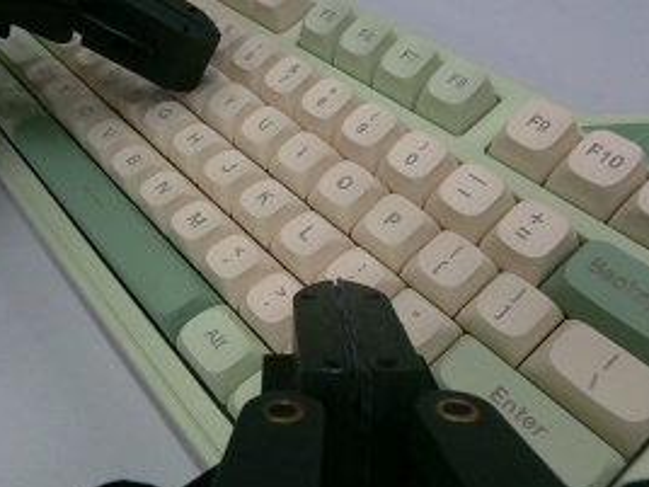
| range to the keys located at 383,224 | 0.141 m |
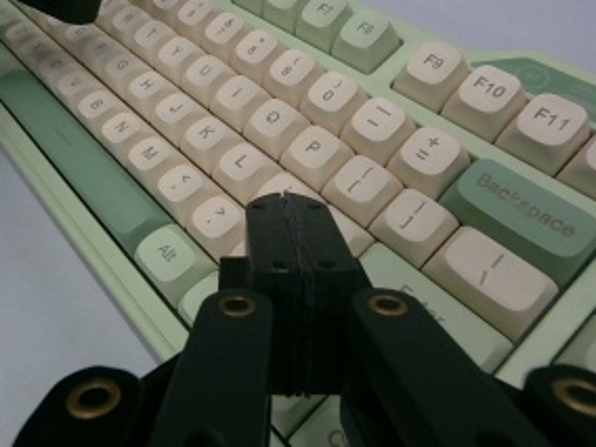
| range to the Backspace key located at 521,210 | 0.117 m |
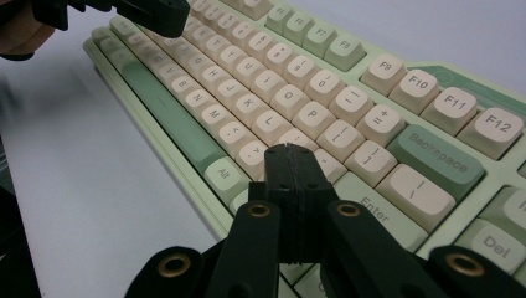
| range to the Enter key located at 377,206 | 0.114 m |
